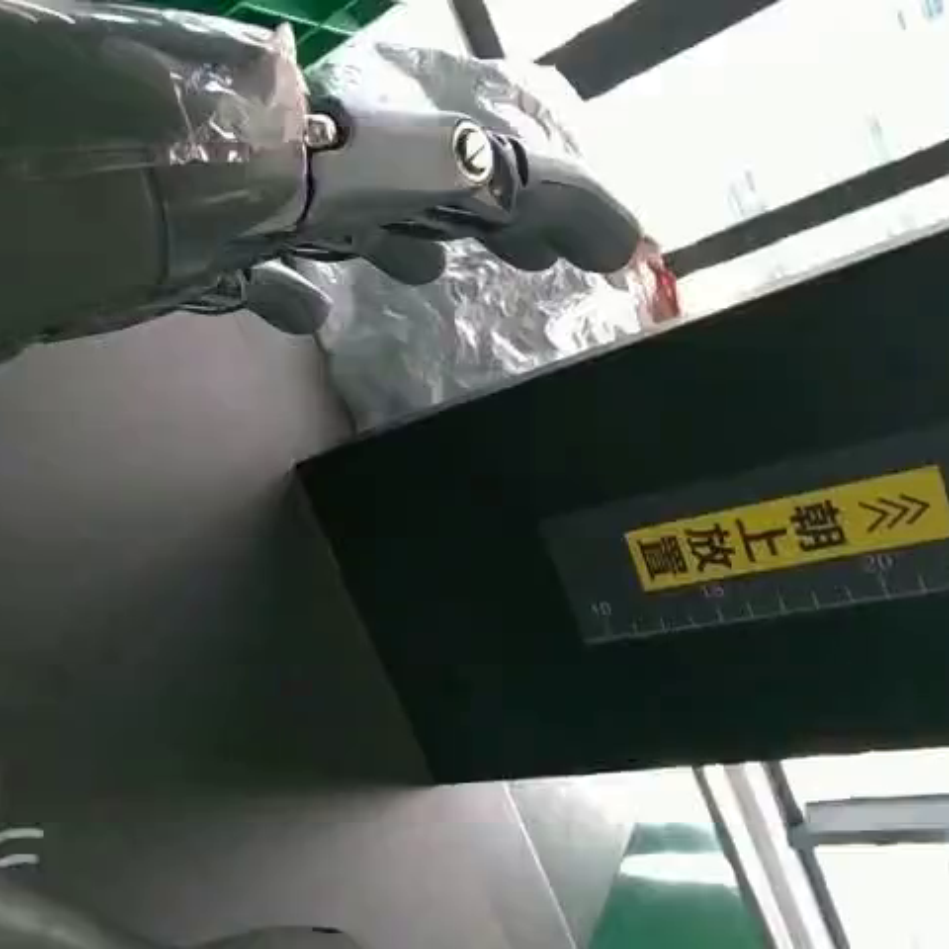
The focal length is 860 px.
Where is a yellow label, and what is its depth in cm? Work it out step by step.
Pixel: (886, 513)
Opposite edges: (635, 565), (948, 500)
Size in the image = √((948 − 635)² + (565 − 500)²) = 320 px
Real size ≈ 8.5 cm
Distance = focal length × real size ÷ size in the image = 860 × 8.5 ÷ 320 = 22.8 cm
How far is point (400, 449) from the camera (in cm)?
29.3
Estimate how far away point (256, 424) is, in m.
0.308
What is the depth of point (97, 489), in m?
0.249
